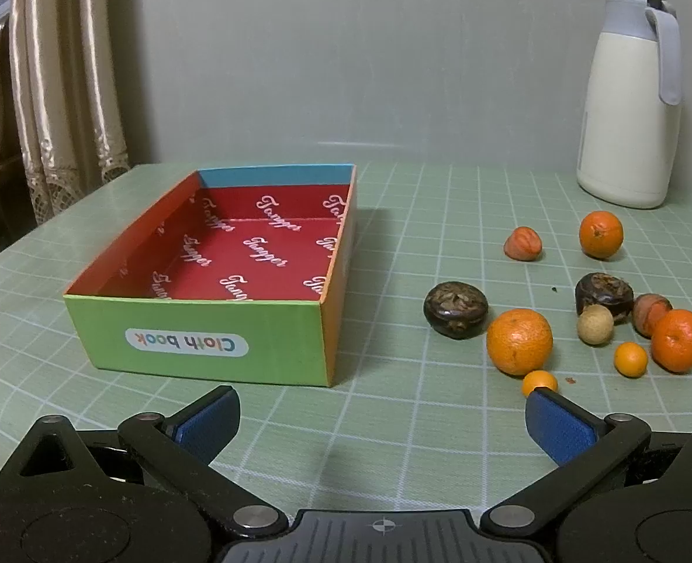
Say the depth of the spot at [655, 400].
20.6 cm
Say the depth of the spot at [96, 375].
25.2 cm
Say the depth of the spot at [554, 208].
45.7 cm
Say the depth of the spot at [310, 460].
19.8 cm
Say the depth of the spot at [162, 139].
74.5 cm
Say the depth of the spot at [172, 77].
67.6 cm
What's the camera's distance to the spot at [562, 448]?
10.3 cm
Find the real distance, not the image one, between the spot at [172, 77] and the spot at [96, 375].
61.5 cm
